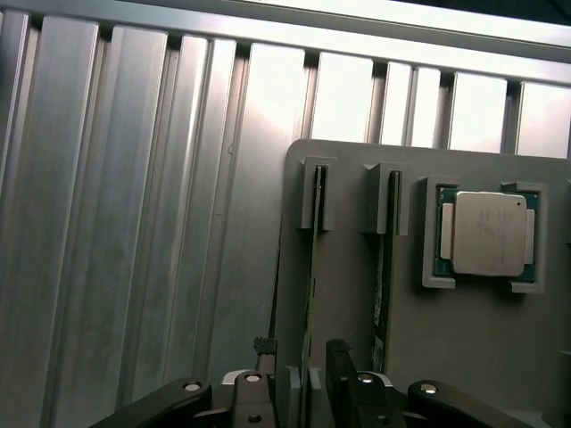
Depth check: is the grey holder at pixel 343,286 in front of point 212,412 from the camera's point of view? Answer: No.
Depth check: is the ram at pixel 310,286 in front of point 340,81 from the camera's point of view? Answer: Yes.
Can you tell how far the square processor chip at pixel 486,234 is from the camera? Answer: 17.8 cm.
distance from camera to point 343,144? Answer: 19.4 cm.
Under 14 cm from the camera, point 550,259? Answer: No.
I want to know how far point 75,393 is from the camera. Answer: 19.0 cm.
